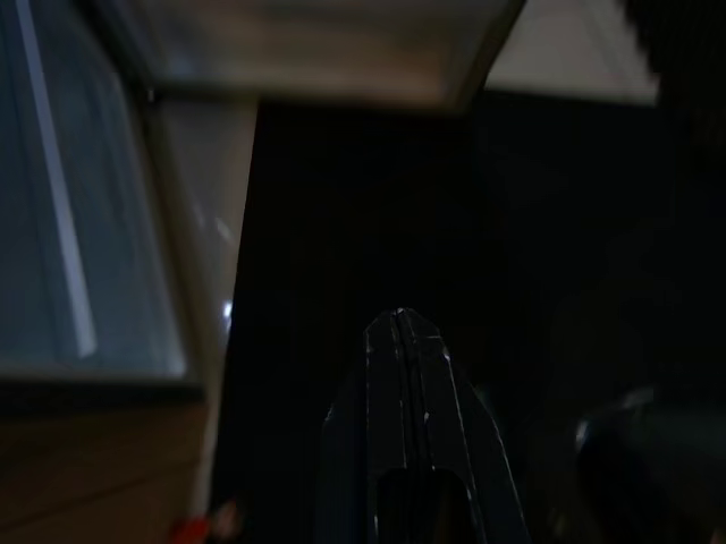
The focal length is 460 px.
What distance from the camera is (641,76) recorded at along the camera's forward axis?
2.780ft

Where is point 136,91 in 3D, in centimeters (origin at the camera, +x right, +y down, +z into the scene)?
(-35.0, -27.9, 70.1)

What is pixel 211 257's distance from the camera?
0.680 metres

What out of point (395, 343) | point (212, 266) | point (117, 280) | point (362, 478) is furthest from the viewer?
point (212, 266)

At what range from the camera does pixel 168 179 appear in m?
0.708

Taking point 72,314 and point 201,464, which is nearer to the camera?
point 72,314

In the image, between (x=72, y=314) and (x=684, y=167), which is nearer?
(x=72, y=314)

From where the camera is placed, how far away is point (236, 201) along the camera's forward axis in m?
0.713

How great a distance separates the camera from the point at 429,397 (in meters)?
0.077

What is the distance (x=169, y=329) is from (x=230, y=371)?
4.21 inches

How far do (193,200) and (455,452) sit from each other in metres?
0.705

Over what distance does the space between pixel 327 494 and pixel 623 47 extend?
104.7 centimetres

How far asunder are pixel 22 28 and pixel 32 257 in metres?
0.237

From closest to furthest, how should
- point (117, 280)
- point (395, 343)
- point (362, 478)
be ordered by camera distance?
point (362, 478)
point (395, 343)
point (117, 280)

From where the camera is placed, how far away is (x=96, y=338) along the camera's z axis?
0.442 metres

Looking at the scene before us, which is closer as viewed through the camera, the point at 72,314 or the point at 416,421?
the point at 416,421

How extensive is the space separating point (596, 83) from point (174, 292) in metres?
0.821

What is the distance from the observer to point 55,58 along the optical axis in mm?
494

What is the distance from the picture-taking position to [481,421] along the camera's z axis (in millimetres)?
73

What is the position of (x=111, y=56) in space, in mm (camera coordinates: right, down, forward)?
(-346, -296, 622)

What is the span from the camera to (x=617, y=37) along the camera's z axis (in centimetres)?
86.1

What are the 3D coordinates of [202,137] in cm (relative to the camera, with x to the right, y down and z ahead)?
(-25.9, -21.6, 73.7)

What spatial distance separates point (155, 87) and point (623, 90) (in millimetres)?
826
